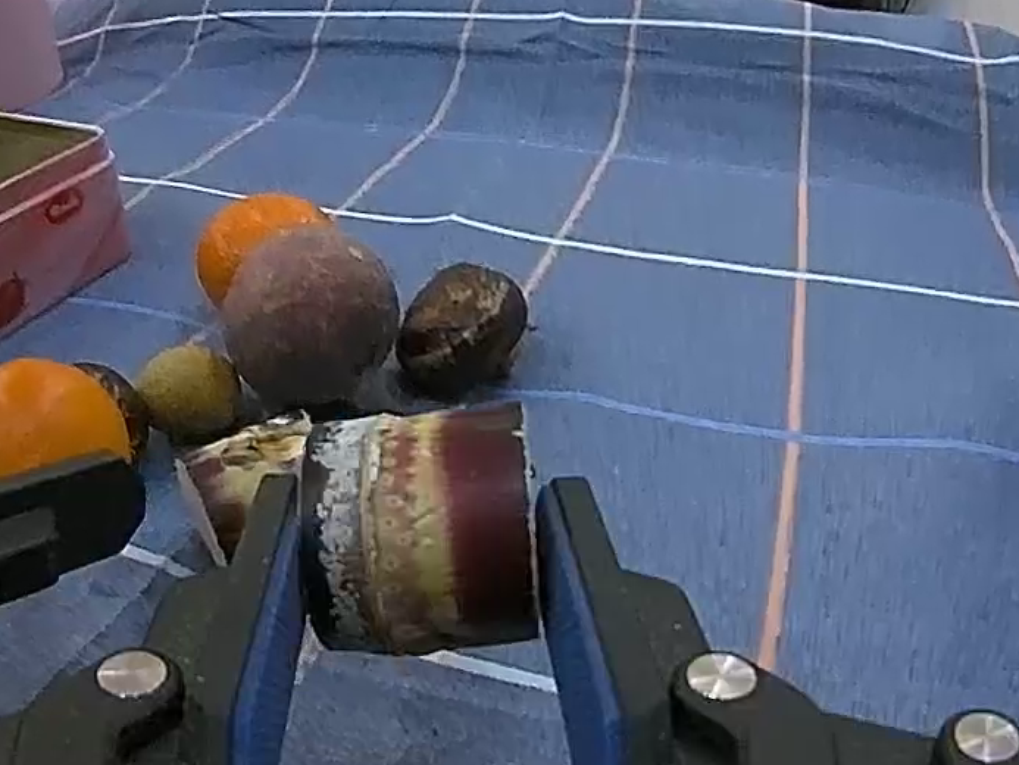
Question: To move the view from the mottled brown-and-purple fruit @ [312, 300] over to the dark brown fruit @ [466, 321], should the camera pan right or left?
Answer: right

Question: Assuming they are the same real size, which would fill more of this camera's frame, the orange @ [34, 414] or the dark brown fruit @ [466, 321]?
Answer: the orange

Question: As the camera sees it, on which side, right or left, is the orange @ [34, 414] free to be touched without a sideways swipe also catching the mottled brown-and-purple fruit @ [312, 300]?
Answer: left

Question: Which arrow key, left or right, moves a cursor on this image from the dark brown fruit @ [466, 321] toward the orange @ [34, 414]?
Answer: left

